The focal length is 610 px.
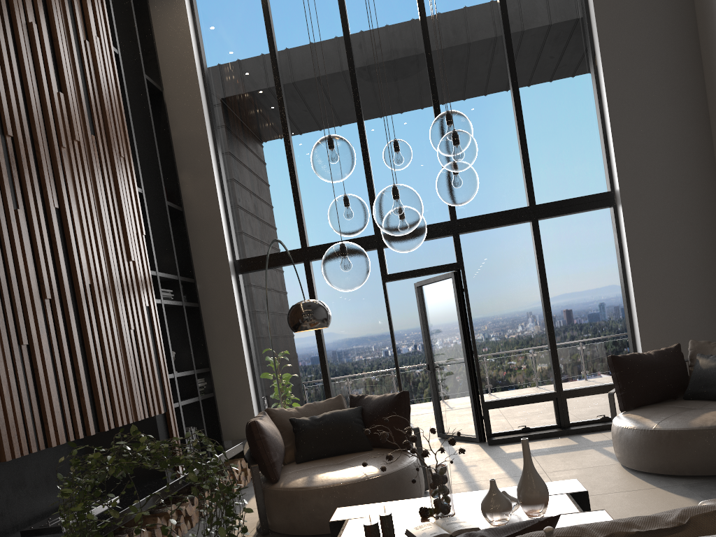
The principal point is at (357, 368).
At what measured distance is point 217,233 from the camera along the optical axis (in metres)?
6.97

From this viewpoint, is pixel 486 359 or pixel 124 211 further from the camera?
pixel 486 359

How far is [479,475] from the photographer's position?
5506mm

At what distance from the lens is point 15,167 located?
12.8 feet

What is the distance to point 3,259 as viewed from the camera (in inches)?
145

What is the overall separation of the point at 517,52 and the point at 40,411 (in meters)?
5.98

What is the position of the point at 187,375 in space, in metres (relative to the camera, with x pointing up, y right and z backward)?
(-0.07, -1.79, -6.42)

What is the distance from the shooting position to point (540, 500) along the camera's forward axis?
9.77ft

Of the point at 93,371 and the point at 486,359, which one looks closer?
the point at 93,371

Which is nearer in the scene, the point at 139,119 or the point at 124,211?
the point at 124,211

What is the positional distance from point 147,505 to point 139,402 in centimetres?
89

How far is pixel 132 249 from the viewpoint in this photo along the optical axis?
5232mm

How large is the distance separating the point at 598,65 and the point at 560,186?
125cm

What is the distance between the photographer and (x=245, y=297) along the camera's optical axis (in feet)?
23.8

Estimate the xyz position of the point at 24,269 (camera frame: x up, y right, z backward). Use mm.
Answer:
(615, -2084, -3820)

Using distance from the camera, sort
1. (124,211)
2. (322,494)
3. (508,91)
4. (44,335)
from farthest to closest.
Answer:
(508,91)
(124,211)
(322,494)
(44,335)

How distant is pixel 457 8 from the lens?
6721 millimetres

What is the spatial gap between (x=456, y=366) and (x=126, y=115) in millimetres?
4384

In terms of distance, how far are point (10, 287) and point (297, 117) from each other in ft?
14.2

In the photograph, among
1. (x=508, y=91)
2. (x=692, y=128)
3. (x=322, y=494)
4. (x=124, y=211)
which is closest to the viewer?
(x=322, y=494)

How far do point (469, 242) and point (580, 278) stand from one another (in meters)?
1.28

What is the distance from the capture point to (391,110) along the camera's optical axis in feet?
22.6

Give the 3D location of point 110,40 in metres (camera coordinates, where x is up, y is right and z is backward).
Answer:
(2.92, -2.20, -5.46)
